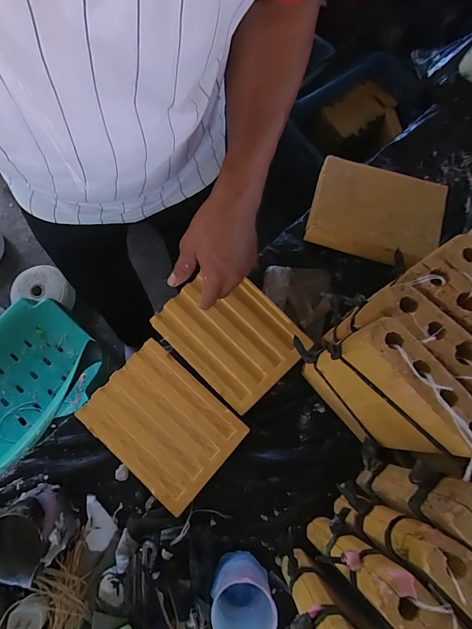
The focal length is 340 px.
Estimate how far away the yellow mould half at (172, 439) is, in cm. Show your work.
Endpoints: (113, 373), (215, 474)
True size ≈ 21.4 cm
Size in pixels = √((215 − 113)² + (474 − 373)²) = 144 px
Depth = focal length × true size / size in pixels = 340 × 21.4 / 144 = 50.5 cm
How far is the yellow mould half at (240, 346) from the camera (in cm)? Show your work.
Endpoints: (183, 287), (276, 383)
True size ≈ 20.8 cm
Size in pixels = √((276 − 183)² + (383 − 287)²) = 134 px
Depth = focal length × true size / size in pixels = 340 × 20.8 / 134 = 52.8 cm
